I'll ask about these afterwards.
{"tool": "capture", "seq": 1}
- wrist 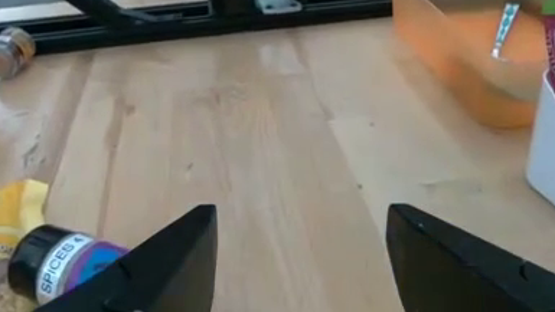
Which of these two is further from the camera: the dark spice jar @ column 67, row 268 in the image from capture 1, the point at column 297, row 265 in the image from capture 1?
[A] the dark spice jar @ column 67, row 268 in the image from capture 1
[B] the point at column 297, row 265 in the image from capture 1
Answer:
[B]
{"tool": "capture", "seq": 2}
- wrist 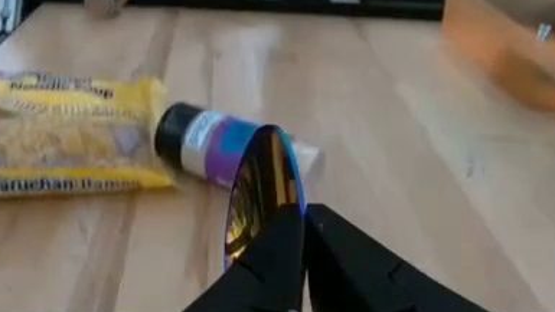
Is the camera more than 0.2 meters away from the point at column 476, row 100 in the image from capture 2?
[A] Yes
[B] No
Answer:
[A]
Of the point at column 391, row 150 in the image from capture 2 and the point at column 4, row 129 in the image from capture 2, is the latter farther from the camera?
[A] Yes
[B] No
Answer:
[B]
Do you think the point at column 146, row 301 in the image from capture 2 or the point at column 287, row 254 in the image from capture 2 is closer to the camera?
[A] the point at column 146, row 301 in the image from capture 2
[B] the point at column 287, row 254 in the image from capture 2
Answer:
[B]
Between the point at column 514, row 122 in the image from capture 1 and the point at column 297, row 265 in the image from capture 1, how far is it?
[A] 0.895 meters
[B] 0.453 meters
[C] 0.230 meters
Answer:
[C]
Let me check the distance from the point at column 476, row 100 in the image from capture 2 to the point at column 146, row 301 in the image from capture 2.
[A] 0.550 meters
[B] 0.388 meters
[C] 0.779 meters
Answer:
[B]
